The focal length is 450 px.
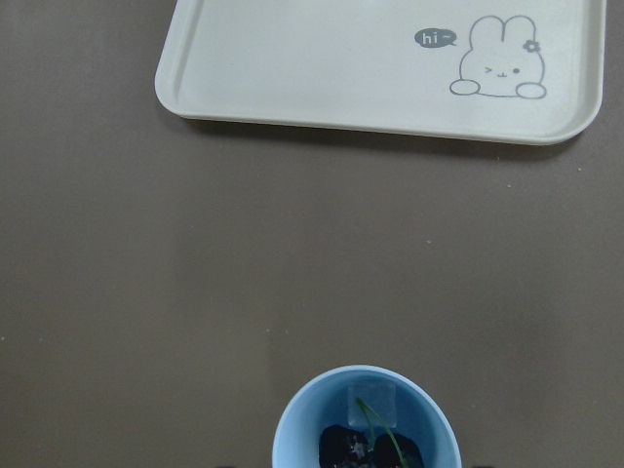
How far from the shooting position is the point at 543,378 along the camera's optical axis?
0.830 ft

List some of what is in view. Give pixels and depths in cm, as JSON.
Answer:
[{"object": "dark cherries", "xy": [366, 448], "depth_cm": 23.2}]

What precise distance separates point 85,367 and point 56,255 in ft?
0.289

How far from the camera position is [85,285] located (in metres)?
0.328

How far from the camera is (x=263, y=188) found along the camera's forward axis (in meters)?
0.318

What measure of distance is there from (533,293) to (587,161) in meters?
0.090

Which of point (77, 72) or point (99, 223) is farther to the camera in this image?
point (77, 72)

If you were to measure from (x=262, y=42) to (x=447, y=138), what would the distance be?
0.160m

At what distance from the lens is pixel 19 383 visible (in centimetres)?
32.0

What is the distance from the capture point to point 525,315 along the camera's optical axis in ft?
0.863

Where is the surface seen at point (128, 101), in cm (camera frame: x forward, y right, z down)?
(36.1, -14.8, -10.5)

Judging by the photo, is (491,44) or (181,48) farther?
(181,48)

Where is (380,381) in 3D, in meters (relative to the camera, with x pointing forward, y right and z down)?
(0.204, 0.031, 0.068)

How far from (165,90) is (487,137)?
0.783ft

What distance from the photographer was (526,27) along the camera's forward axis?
0.305 m

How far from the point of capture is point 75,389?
1.017ft

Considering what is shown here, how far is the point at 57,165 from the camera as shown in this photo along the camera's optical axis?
14.19 inches
